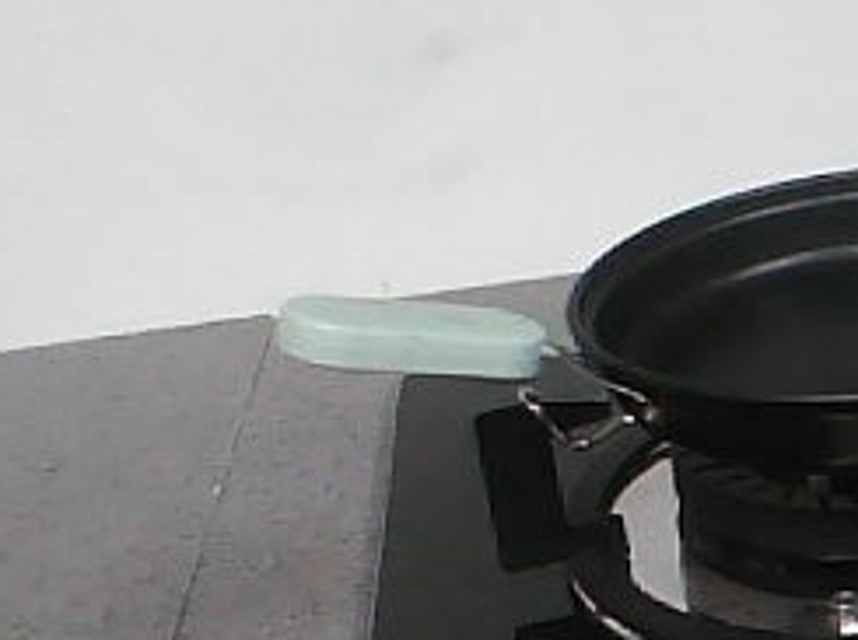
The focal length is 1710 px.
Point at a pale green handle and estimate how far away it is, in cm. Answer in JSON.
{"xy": [383, 333], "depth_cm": 40.2}
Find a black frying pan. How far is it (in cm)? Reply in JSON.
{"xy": [856, 323], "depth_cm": 51.7}
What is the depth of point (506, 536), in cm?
48.3
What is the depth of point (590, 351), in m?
0.441
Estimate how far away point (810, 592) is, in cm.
45.9
